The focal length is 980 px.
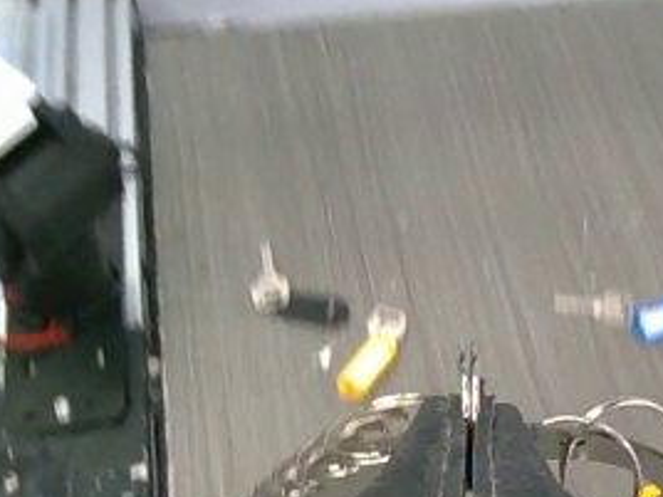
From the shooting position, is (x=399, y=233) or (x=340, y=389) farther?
(x=399, y=233)

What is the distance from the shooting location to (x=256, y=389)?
608 millimetres

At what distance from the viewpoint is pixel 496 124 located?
73.6 cm

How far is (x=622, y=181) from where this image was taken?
2.281 feet

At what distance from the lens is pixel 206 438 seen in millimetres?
589

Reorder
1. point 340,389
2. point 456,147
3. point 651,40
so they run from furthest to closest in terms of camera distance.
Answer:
point 651,40 → point 456,147 → point 340,389

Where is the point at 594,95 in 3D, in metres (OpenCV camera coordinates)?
(0.207, -0.121, 0.751)

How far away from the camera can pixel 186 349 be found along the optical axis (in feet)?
2.060

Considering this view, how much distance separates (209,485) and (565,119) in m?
0.381

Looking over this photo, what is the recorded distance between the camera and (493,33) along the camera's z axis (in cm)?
79.9

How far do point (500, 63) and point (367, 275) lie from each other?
234 mm

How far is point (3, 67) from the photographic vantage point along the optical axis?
0.524 meters

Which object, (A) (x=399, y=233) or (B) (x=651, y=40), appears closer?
(A) (x=399, y=233)

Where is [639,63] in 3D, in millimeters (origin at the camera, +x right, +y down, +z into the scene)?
(250, -152, 771)

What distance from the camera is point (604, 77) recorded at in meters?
0.763

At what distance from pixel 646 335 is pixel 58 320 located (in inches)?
14.49

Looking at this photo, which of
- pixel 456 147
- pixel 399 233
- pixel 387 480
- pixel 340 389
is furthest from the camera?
pixel 456 147

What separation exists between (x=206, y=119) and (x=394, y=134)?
14.0 cm

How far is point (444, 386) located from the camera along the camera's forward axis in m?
0.600

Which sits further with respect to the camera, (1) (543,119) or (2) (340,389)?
(1) (543,119)

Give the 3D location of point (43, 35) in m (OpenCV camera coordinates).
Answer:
(-0.219, -0.163, 0.802)

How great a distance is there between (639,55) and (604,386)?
1.044 ft

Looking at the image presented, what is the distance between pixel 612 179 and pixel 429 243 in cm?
14.9
